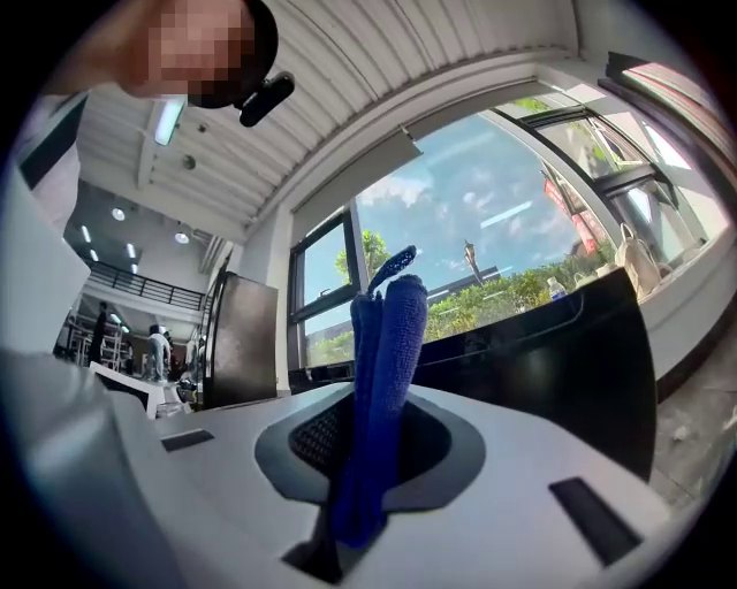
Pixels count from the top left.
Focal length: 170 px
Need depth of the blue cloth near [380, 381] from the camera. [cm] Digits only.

7.9

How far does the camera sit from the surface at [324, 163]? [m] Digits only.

1.710

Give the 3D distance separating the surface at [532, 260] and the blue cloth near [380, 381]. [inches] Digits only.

46.0

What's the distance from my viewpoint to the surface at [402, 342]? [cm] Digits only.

7.9

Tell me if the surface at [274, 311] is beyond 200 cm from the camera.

no

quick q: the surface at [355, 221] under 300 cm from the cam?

yes

